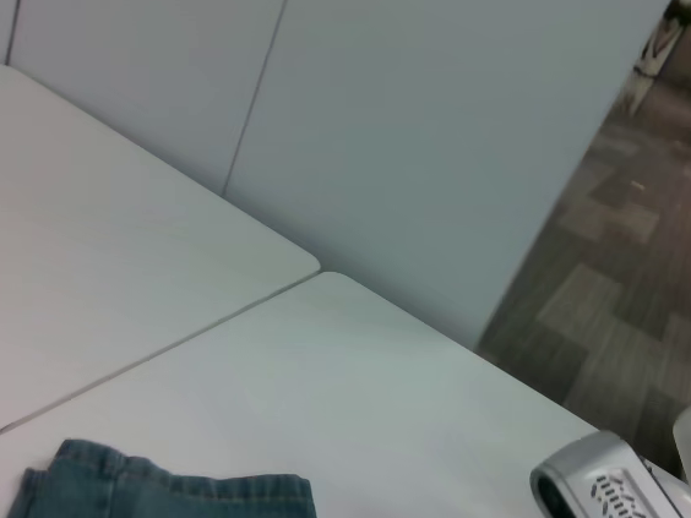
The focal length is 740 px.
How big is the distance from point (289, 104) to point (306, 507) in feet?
1.741

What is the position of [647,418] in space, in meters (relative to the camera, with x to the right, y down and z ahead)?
(0.961, 0.509, 2.408)

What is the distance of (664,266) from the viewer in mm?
3868

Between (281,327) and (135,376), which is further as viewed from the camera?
(281,327)

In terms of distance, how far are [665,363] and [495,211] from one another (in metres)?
2.280

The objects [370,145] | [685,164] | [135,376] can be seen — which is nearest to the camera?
[135,376]

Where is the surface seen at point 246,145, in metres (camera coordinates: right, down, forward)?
(-0.128, -0.148, 0.972)

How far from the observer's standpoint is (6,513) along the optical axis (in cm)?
46.7

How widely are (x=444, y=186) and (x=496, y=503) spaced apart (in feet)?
1.208

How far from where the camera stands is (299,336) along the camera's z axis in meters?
0.763

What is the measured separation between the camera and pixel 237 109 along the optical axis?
3.160ft

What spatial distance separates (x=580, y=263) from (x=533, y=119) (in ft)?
9.192

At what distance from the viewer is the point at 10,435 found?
52.1 centimetres

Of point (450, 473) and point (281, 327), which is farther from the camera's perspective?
point (281, 327)

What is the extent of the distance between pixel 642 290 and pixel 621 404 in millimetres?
1157

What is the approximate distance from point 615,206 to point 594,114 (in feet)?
13.193

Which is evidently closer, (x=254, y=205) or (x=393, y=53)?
(x=393, y=53)

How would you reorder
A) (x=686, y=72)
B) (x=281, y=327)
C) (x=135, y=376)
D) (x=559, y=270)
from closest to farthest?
(x=135, y=376)
(x=281, y=327)
(x=559, y=270)
(x=686, y=72)

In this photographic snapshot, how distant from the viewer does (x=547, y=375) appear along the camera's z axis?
95.01 inches

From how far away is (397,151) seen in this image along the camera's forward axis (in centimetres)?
88.0

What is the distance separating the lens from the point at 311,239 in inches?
38.07

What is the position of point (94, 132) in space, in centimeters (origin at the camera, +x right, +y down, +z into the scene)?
(-34.0, -17.2, 102.0)

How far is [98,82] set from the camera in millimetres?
1048
